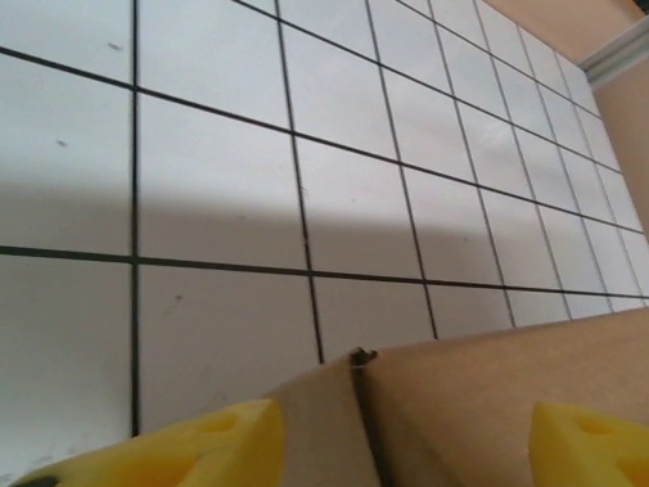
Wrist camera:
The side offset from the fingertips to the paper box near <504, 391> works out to 25mm right.
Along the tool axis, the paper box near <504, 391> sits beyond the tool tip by 27mm.
